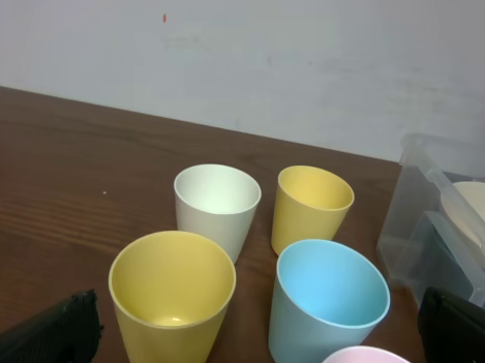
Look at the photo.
How far away along the pointing direction is the yellow cup located at (x=313, y=194) from the gripper fingertips? Report lengths in mm. No need to be exact. Just the number.
254

Give me the side offset to the yellow cup located at (x=313, y=194), measured from the fingertips. Report lengths in mm. No need to be exact. Just the number. Count left as positive.
-67

What's the distance between the gripper's fingertips and the blue cup located at (x=331, y=295)? Report lengths in mm. No need to be exact. Just the number.
194

